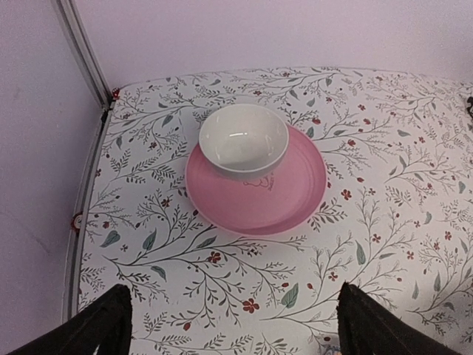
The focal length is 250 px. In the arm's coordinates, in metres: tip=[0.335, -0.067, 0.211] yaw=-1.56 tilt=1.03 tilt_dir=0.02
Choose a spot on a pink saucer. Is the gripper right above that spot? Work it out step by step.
Pink saucer: pixel (270, 205)
Going straight down, the gripper lands at: (238, 315)
Gap right in the picture ≈ 0.044 m
Gap up in the picture ≈ 0.144 m
Picture right, in the arm's axes = (cos(yaw), sin(yaw)) = (cos(-1.56), sin(-1.56)) = (0.011, -1.000)
Picture up, in the arm's axes = (-sin(yaw), cos(yaw)) = (1.000, 0.011)
Move = gap right × picture right + gap up × picture up = 0.044 × (0.011, -1.000) + 0.144 × (1.000, 0.011) = (0.144, -0.042) m
Target = tip + move = (0.335, -0.067) + (0.144, -0.042) = (0.479, -0.109) m
Distance to move = √(0.144² + (-0.042)²) = 0.150 m
Lined up (within 0.02 m)? 0.150 ≥ 0.02, so no
